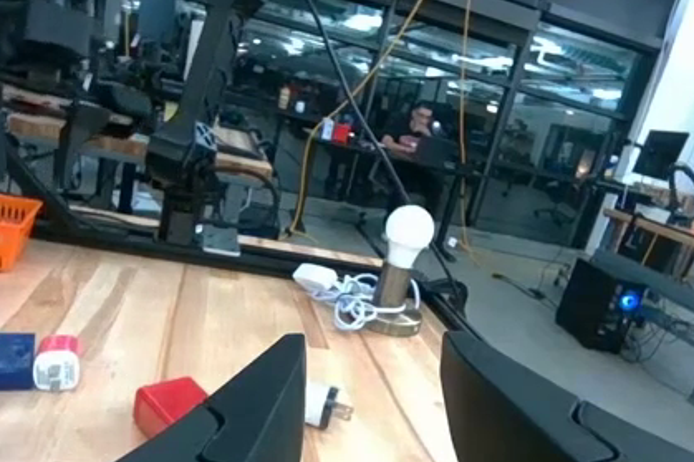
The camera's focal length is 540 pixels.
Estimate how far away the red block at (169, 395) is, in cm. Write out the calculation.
Physical size ≈ 4.9 cm
Endpoints: (135, 420), (192, 380)
Size in the image = √((192 - 135)² + (420 - 380)²) = 70 px
Depth = focal length · physical size / size in the image = 540 · 4.9 / 70 = 37.8 cm
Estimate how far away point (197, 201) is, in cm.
70.7
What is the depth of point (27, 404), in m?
0.384
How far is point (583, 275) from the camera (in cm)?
329.1
